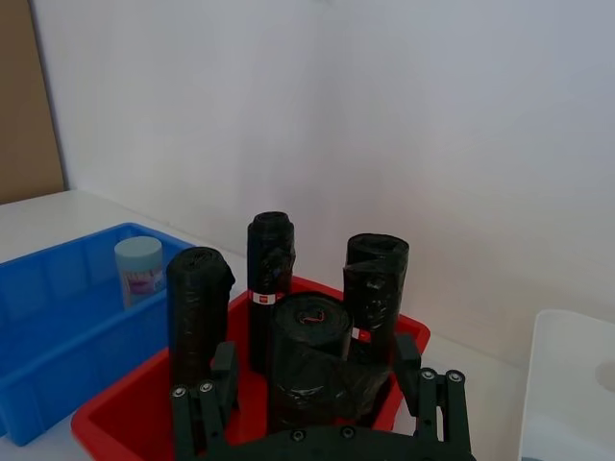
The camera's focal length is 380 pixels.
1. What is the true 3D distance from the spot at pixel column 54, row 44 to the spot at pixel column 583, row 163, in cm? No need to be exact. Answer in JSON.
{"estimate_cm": 81}
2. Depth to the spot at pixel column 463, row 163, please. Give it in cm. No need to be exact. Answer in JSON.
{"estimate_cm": 38}
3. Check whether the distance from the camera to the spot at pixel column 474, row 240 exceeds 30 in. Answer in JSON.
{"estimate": false}
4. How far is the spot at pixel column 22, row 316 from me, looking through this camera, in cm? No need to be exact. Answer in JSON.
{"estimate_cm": 41}
